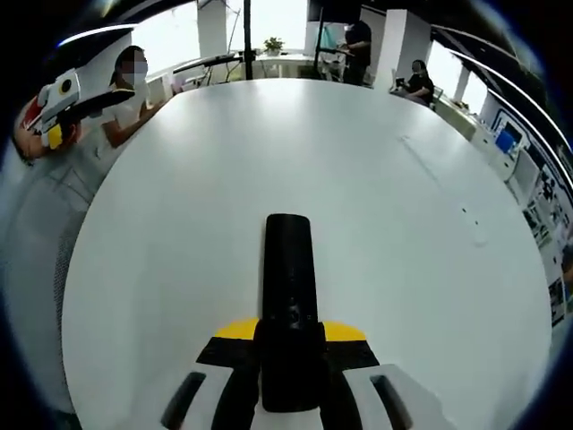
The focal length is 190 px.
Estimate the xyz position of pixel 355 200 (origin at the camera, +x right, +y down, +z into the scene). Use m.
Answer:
(0.075, -0.032, 0.195)

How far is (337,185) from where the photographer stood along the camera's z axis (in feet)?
0.68

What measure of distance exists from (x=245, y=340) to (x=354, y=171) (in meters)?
0.22

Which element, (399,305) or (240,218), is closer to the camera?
(399,305)

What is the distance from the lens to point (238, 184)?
0.20 meters

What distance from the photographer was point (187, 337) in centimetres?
11.3

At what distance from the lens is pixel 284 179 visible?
0.682ft

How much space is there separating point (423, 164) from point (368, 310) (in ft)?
0.93

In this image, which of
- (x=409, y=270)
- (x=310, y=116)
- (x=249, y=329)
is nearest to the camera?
(x=249, y=329)

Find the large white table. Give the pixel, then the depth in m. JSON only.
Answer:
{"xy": [376, 206], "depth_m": 0.191}

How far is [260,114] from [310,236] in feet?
0.96

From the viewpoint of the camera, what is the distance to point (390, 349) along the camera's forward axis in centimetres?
11.1

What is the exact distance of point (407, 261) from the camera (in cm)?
15.5

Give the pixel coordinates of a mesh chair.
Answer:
[36,224]

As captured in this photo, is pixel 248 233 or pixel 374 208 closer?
pixel 248 233

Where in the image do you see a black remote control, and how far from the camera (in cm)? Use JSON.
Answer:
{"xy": [288, 269], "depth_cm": 12.7}

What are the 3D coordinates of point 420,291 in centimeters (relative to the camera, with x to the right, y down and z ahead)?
(12.4, 5.8, 13.7)

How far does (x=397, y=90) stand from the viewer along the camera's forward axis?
176.5cm

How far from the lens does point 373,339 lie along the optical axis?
11.7 centimetres

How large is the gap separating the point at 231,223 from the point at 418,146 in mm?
391
